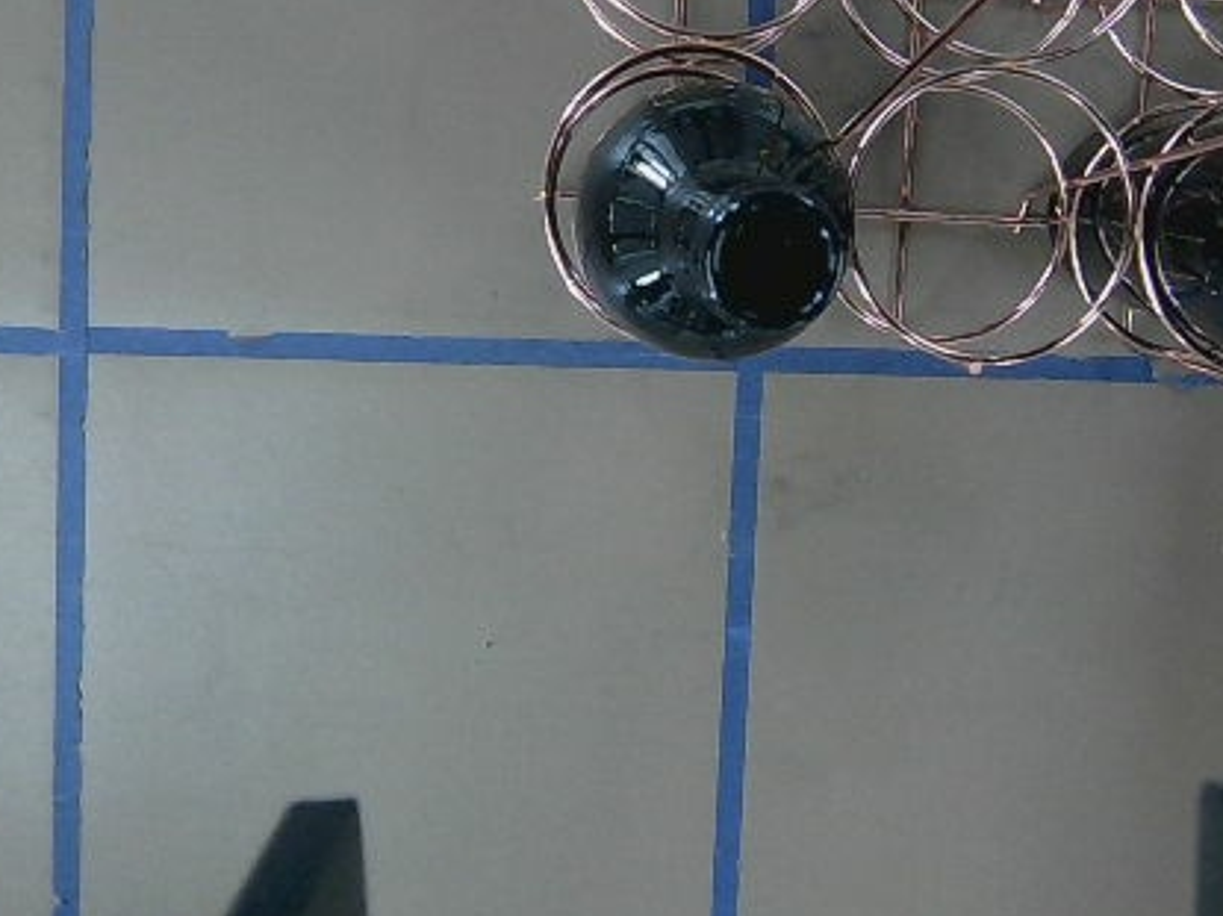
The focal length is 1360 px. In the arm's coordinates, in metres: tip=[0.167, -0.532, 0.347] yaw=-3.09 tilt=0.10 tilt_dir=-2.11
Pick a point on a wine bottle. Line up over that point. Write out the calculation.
Wine bottle: at (679, 169)
Going straight down, the gripper lands at: (653, 470)
Offset right in the image ≈ 0.001 m
Offset up in the image ≈ 0.093 m
Image right, in the arm's axes = (cos(yaw), sin(yaw)) = (cos(-3.09), sin(-3.09)) = (-0.999, -0.052)
Image up, in the arm's axes = (-sin(yaw), cos(yaw)) = (0.052, -0.999)
Move = offset right · image right + offset up · image up = 0.001 · (-0.999, -0.052) + 0.093 · (0.052, -0.999) = (0.004, -0.093) m
Goal = tip + move = (0.167, -0.532) + (0.004, -0.093) = (0.171, -0.625) m
Length of the move = √(0.004² + (-0.093)²) = 0.093 m
Lined up before moving (within 0.02 m)? 0.093 ≥ 0.02, so no
